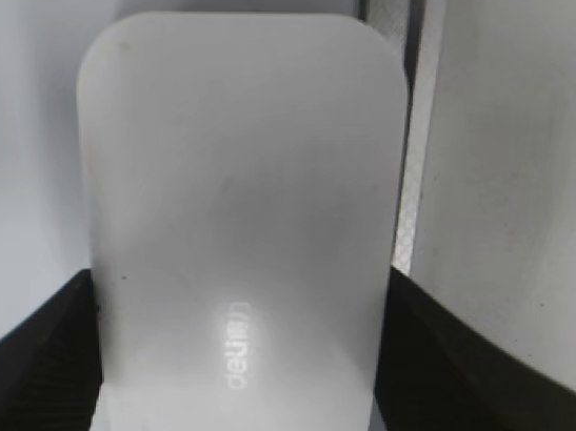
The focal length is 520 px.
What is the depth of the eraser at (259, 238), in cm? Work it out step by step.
Real span ≈ 6.0 cm
Opposite edges: (92, 238), (391, 238)
Span in pixels = 391 - 92 = 299 px
Distance = focal length · real span / span in pixels = 520 · 6.0 / 299 = 10.4 cm
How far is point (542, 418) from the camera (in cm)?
6.5
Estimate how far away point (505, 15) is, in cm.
12.4
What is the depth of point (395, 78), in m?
0.09
